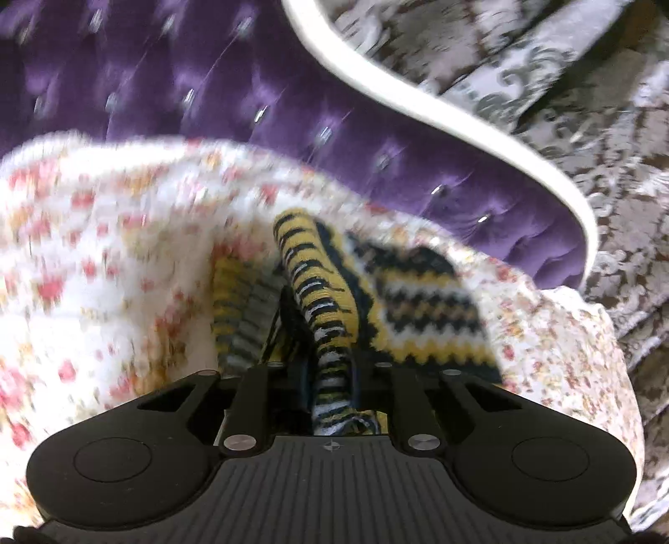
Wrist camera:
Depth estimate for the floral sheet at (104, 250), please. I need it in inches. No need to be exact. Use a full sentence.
Along the camera's viewing axis, the floral sheet at (104, 250) is 7 in out.
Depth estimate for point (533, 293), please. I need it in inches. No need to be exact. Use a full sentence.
Along the camera's viewing axis, point (533, 293) is 18 in out.
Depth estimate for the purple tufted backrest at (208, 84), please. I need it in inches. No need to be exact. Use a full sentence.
Along the camera's viewing axis, the purple tufted backrest at (208, 84) is 12 in out.
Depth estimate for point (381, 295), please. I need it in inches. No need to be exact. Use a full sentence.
Along the camera's viewing axis, point (381, 295) is 8 in out.
